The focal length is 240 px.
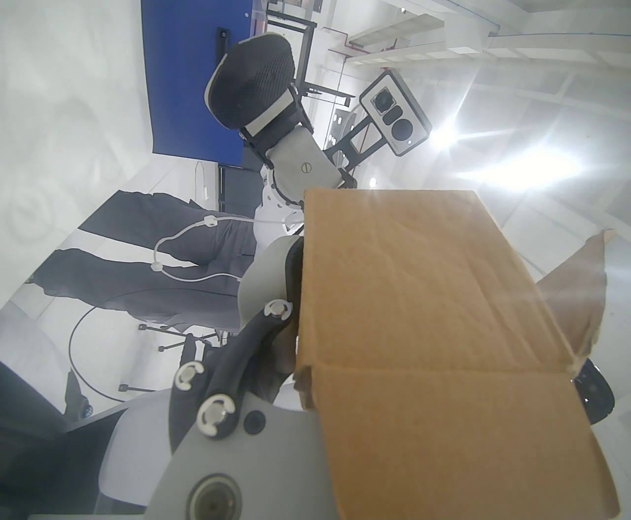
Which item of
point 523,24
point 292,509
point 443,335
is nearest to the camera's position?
point 292,509

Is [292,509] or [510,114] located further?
[510,114]

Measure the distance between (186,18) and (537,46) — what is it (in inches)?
219.31

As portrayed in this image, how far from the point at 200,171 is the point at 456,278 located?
3523 mm

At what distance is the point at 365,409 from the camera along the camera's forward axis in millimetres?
54

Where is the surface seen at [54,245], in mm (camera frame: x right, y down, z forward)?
(-290, -16, 254)

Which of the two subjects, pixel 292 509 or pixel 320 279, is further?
pixel 320 279

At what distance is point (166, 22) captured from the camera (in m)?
0.396

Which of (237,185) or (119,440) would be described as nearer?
(119,440)

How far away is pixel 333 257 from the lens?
0.083 meters

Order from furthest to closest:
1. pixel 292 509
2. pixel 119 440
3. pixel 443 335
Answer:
pixel 119 440
pixel 443 335
pixel 292 509

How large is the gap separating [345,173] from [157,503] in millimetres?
208

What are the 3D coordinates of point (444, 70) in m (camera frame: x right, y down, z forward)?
(3.009, -4.126, 4.842)

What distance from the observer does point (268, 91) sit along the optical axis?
140mm

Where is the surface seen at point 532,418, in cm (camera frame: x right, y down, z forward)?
(5.7, 4.0, 5.4)

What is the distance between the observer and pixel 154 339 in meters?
2.285

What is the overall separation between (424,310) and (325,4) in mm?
7763

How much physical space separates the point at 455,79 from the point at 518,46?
133.0 centimetres

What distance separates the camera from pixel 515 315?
0.072 metres

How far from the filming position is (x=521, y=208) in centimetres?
379.7

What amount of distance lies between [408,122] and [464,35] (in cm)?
608.0

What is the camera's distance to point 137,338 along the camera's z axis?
199.0cm

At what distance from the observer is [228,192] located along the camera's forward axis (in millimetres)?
3548
